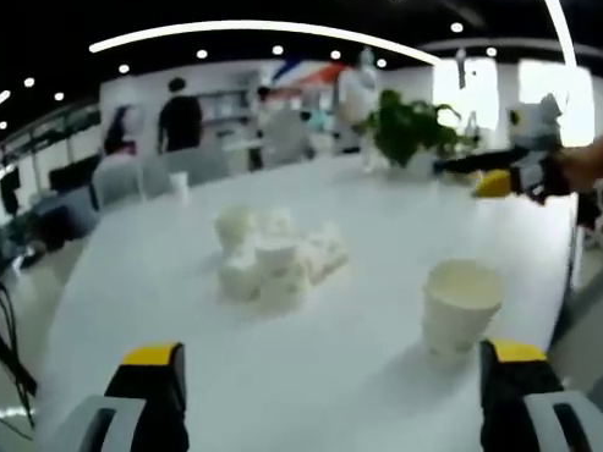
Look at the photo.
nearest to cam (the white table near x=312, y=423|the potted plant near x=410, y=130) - the white table
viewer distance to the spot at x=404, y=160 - 80 cm
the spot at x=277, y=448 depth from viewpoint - 15 cm
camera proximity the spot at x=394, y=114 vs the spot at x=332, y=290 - the spot at x=332, y=290
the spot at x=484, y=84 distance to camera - 380 cm
